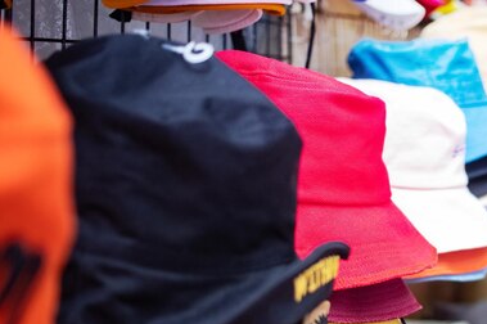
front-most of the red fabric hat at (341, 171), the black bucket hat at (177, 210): the black bucket hat
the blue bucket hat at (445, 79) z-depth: 165 centimeters
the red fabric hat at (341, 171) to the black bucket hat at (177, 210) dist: 33 centimeters
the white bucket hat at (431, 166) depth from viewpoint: 149 centimeters
